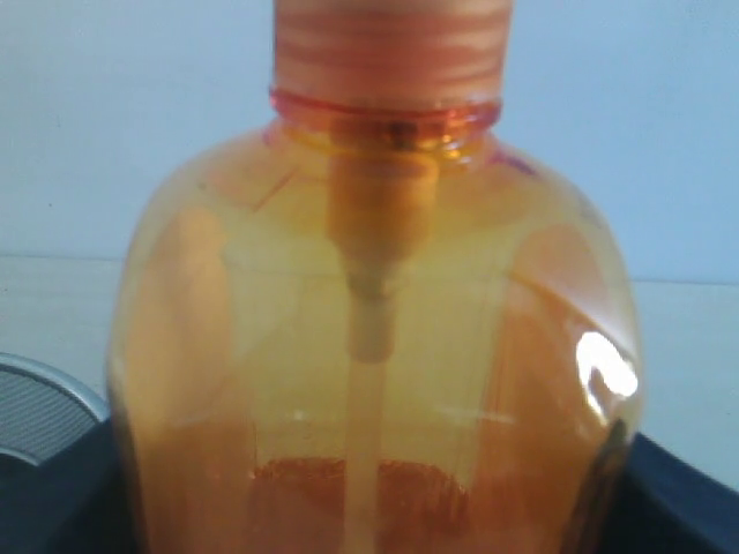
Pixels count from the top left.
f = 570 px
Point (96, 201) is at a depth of 39.0 cm.
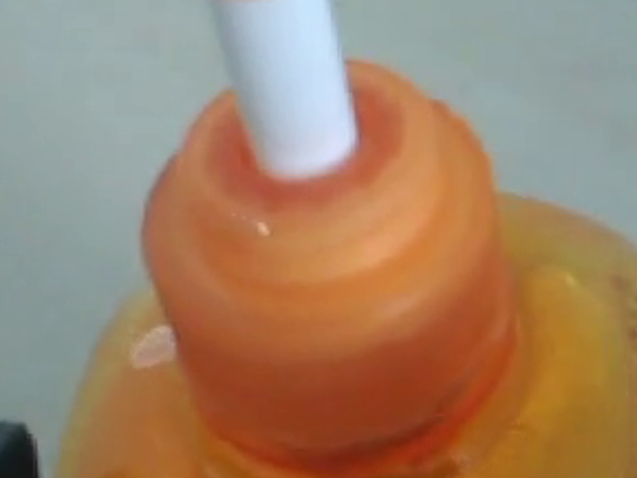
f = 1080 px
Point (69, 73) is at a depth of 55.8 cm.
